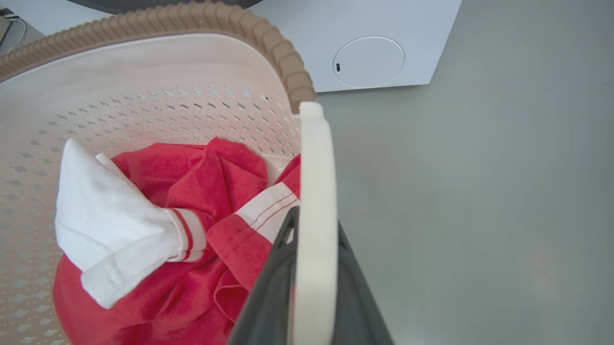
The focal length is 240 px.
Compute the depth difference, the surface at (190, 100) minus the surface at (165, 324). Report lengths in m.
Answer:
Approximately 0.038 m.
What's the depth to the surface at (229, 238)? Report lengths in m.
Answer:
Approximately 0.140 m.
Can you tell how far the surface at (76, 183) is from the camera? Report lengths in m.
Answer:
Approximately 0.164 m.
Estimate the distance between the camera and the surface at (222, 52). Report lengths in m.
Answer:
Approximately 0.156 m.
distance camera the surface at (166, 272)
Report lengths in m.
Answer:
Approximately 0.161 m.
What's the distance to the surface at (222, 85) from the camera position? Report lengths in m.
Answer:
Approximately 0.180 m.
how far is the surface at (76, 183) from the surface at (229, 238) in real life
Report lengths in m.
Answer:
Approximately 0.127 m.
